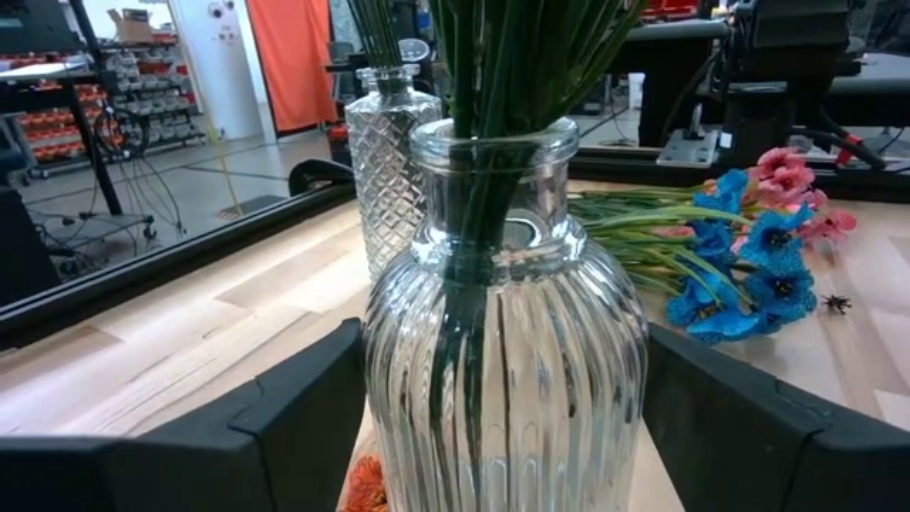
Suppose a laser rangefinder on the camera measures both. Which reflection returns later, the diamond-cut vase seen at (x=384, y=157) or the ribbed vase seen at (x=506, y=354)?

the diamond-cut vase

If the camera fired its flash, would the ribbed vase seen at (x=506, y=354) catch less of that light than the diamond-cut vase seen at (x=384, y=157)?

no

